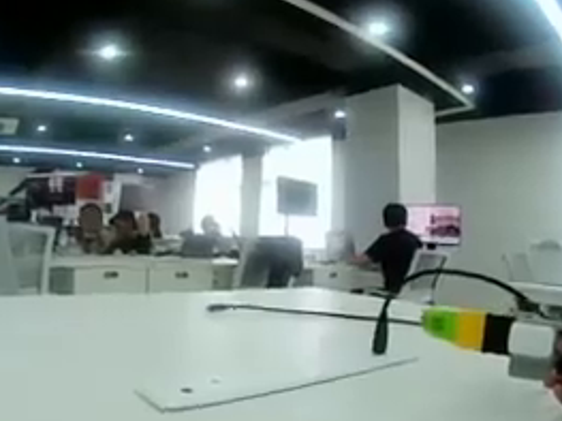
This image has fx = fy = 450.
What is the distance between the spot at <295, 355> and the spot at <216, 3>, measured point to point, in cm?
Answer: 374.7 centimetres
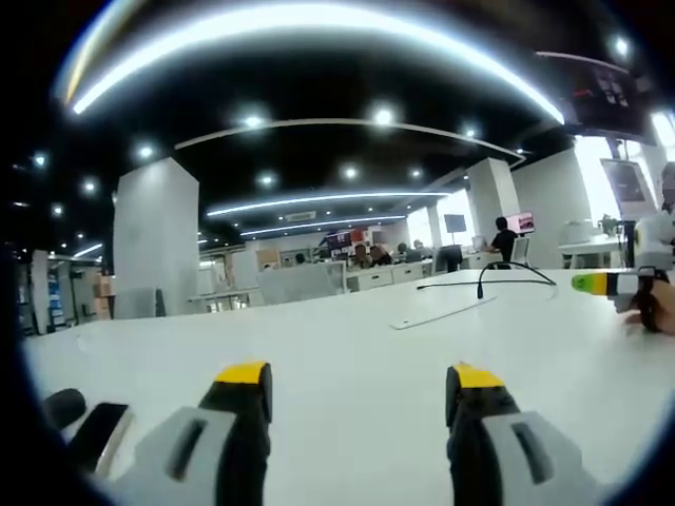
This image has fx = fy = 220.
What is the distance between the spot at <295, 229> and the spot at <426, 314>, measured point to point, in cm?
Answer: 544.4 centimetres
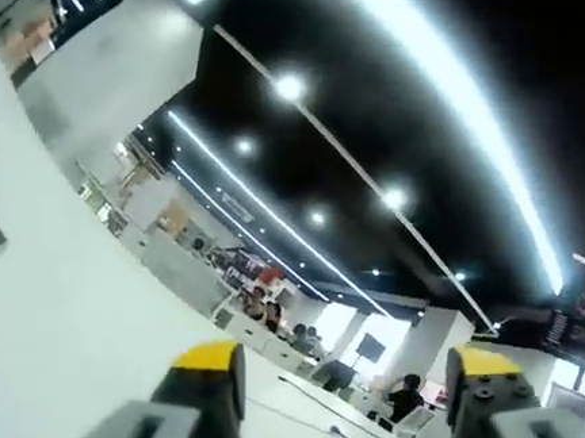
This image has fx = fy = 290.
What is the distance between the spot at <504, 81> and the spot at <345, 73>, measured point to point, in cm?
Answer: 149.8 centimetres
